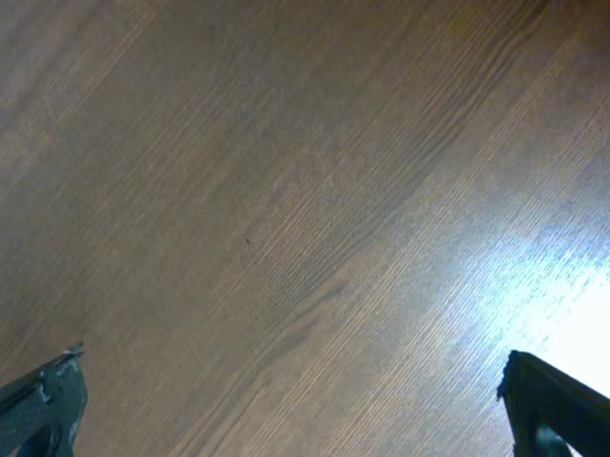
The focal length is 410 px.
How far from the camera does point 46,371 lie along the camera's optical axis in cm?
8.0

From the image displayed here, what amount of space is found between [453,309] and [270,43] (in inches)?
10.76

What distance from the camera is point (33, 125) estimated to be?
34.9 centimetres

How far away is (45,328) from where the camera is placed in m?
0.33

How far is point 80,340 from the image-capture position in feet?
1.09

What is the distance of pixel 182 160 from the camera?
348mm

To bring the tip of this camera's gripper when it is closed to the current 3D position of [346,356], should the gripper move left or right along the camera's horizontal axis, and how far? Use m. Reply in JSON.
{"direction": "right", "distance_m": 0.038}

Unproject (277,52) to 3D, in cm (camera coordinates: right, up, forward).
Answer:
(-2.4, 15.4, 35.9)

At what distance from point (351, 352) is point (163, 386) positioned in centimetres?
15.5

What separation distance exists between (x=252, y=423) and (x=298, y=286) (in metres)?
0.12

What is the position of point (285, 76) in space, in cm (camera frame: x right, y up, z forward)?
(-1.8, 13.2, 35.7)

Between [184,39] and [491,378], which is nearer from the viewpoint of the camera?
[491,378]

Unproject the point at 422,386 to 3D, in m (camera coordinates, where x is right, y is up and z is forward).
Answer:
(0.093, -0.126, 0.332)

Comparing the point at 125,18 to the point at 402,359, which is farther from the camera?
the point at 125,18

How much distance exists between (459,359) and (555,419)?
27.7 cm

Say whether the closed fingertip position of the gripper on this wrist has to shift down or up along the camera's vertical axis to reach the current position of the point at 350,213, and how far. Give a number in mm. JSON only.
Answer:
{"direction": "up", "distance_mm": 47}

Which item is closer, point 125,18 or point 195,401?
point 195,401

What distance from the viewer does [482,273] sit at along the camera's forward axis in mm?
342

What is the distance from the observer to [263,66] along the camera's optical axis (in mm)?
358

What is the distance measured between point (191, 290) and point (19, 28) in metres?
0.29

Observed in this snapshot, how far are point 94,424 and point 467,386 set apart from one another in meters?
0.30

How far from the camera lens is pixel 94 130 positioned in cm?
34.9

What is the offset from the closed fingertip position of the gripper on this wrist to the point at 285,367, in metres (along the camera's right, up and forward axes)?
(-0.011, -0.077, 0.237)

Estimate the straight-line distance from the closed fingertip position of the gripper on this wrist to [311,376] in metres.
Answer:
0.25

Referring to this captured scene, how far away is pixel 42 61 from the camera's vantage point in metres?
0.35
